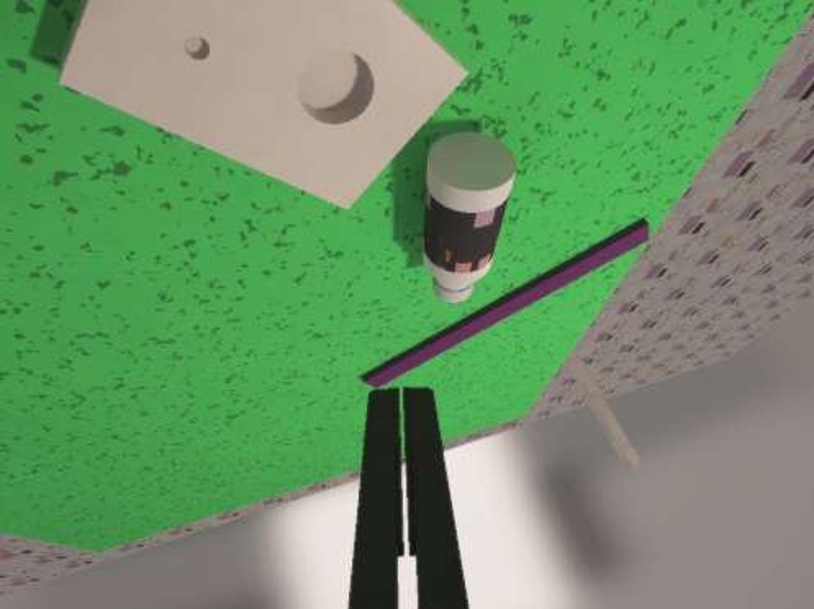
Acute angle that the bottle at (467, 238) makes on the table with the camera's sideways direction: 89 degrees
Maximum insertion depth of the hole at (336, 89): 1.0 cm
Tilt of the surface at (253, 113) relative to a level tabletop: 0 degrees
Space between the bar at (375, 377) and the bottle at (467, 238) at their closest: 9.2 cm
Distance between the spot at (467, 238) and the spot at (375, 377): 24.0 cm
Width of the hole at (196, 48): 0.9 cm
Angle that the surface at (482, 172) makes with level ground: 90 degrees
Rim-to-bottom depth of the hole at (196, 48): 0.4 cm
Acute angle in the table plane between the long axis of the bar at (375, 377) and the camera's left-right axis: 29 degrees
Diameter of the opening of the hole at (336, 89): 3.3 cm
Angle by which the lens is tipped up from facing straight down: 58 degrees
